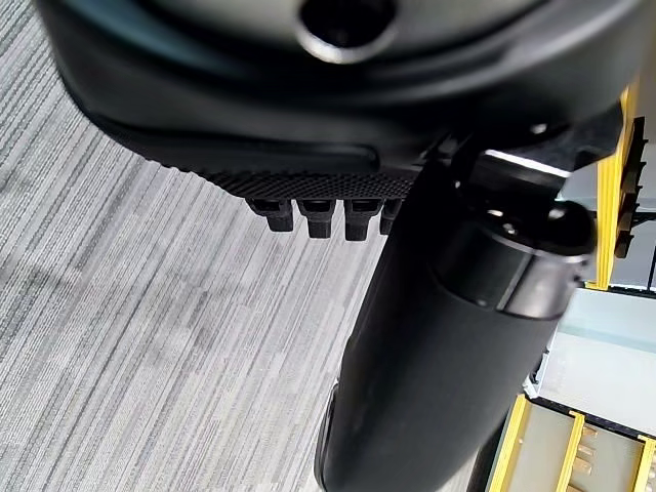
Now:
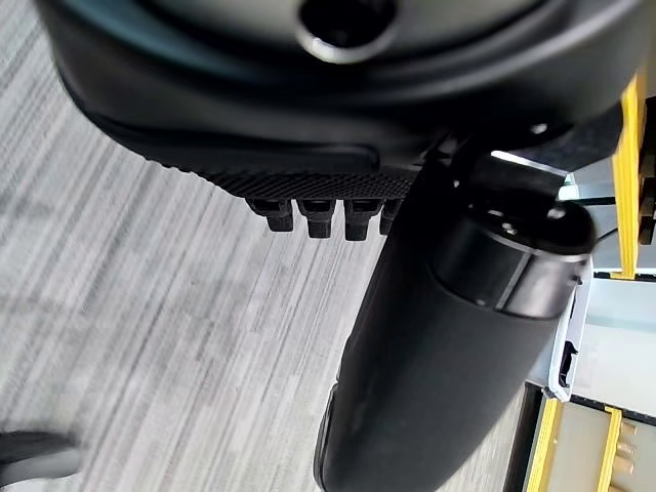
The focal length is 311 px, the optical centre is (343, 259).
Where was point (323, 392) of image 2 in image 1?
[307, 371]
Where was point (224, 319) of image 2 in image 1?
[217, 290]
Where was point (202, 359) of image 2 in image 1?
[193, 326]
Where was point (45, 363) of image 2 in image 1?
[39, 314]
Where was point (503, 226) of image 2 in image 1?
on the gripper
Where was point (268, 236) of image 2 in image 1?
hidden
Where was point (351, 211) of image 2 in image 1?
on the gripper
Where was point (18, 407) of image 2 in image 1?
[9, 355]
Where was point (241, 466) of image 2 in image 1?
[222, 437]
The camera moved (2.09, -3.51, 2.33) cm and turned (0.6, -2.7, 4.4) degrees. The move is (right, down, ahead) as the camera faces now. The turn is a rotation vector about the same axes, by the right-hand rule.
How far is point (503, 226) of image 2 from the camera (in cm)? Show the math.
In image 1: it moves with the camera, so can't triangulate
Depth by eye ≈ 6.1 cm
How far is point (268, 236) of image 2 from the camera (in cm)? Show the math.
In image 1: hidden, so can't triangulate
Depth by eye ≈ 73.3 cm
